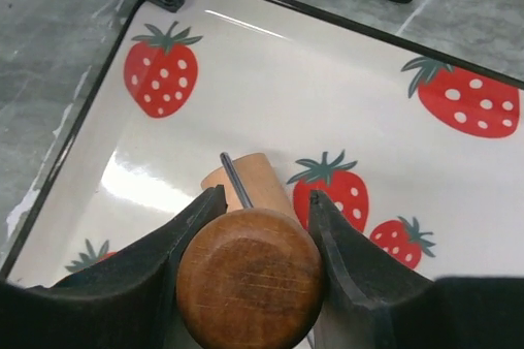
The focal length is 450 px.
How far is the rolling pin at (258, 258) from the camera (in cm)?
9.2
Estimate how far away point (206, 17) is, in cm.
29.5
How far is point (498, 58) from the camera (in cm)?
30.2
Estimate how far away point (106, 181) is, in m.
0.267
